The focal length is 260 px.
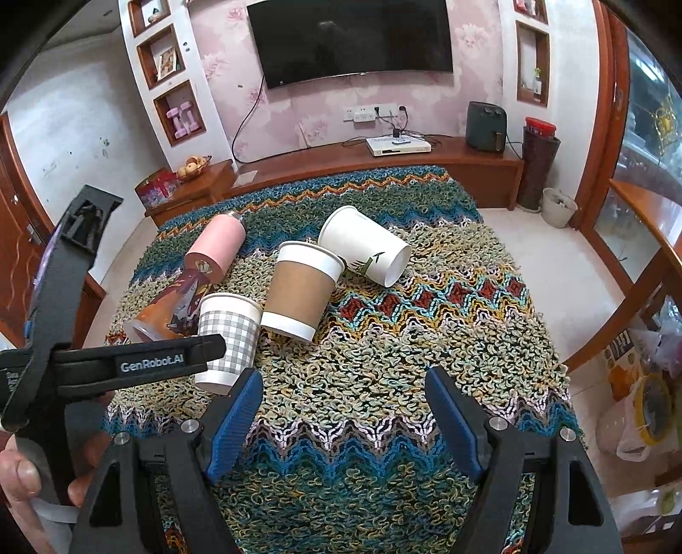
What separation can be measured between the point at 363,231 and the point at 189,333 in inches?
8.78

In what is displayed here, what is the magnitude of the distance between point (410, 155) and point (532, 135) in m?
0.794

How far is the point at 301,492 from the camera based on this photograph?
17.4 cm

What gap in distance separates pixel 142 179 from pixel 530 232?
3.436 metres

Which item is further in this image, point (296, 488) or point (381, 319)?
point (381, 319)

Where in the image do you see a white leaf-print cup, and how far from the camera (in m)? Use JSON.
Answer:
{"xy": [365, 252], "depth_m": 0.262}

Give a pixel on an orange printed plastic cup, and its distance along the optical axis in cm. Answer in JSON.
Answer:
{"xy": [164, 313], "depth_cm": 23.4}

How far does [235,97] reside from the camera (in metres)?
1.115

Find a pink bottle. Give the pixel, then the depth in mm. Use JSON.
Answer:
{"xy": [218, 249], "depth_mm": 316}

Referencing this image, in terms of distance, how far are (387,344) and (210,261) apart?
24.1 centimetres

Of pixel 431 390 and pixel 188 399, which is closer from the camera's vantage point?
pixel 431 390

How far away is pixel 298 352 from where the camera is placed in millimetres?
263

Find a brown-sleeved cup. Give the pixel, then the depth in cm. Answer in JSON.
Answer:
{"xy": [303, 288], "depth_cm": 23.4}

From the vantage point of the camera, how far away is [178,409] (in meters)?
0.233

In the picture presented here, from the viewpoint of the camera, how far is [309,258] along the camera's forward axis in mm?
237

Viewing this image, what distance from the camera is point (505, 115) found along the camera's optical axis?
3.320 ft

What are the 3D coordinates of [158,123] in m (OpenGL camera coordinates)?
(-1.149, 1.091, -1.027)

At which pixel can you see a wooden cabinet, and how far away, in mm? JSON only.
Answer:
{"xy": [382, 161], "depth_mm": 1164}

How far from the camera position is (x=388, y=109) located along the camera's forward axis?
49.67 inches

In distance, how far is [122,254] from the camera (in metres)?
1.754

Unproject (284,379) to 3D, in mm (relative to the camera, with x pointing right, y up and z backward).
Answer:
(-59, -76, -244)

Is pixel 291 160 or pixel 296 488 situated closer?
pixel 296 488
